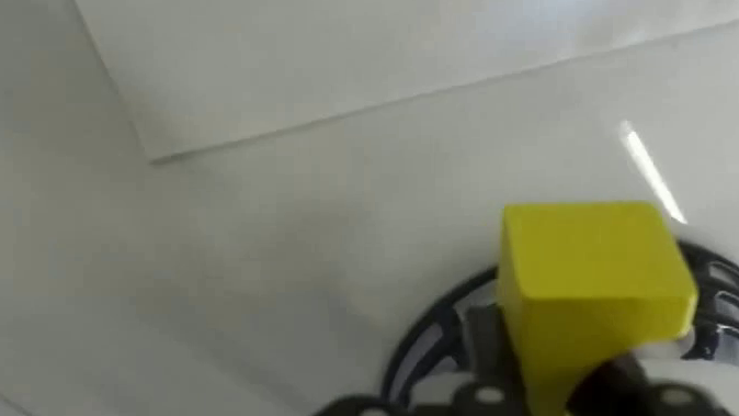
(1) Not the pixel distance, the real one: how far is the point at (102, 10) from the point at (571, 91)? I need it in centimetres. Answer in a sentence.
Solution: A straight line from the point at (102, 10) to the point at (571, 91) would be 13.7 cm long.
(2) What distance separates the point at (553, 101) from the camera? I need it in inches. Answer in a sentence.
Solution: From the lens, the point at (553, 101) is about 9.8 in away.
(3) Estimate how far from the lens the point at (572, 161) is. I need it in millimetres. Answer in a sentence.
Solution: The point at (572, 161) appears at a camera distance of 263 mm.
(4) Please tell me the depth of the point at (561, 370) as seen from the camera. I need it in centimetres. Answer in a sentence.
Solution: The point at (561, 370) has a depth from the camera of 14.2 cm.
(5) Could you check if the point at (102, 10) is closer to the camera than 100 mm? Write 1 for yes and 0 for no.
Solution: 0
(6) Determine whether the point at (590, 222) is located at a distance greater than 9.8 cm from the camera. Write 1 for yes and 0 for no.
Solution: 1
